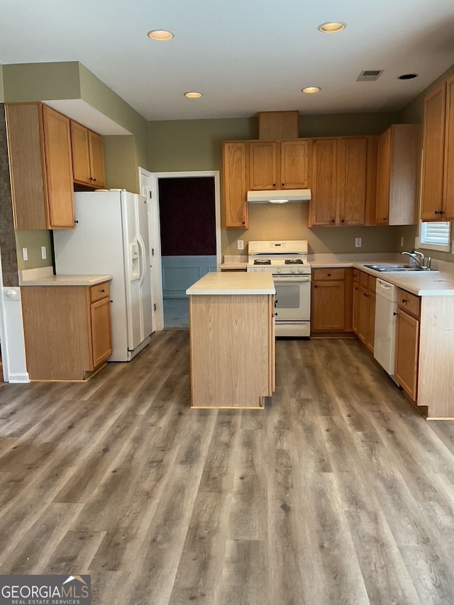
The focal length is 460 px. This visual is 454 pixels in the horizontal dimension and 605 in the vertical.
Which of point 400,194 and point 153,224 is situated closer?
point 400,194

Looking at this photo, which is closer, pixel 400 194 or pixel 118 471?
pixel 118 471

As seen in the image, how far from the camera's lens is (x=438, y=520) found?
2031 mm

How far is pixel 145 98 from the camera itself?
4.73m

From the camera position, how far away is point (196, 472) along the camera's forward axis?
2490mm

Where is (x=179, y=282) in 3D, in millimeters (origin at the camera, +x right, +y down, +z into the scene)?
(-871, -367, 8531)

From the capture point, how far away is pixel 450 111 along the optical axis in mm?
3236

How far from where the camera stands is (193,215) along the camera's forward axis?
8406 mm

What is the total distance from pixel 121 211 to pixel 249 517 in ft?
10.6

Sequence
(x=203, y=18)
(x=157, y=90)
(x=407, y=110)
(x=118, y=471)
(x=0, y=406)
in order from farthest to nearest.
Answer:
(x=407, y=110), (x=157, y=90), (x=0, y=406), (x=203, y=18), (x=118, y=471)

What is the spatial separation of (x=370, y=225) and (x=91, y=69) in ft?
11.3

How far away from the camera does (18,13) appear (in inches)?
110

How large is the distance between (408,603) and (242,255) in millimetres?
4647

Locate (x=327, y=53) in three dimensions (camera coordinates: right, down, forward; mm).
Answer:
(782, -1939, 3600)

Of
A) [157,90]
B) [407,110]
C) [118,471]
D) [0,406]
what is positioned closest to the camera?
[118,471]

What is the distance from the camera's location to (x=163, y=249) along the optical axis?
8539mm

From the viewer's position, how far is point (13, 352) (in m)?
4.05

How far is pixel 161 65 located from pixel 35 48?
965 millimetres

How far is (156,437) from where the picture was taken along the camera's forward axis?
9.60 ft

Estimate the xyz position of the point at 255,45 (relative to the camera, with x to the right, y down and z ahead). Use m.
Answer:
(0.21, -1.90, 3.40)

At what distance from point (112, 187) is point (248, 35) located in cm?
253

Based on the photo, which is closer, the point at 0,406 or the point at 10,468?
the point at 10,468

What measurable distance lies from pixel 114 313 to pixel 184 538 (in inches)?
118
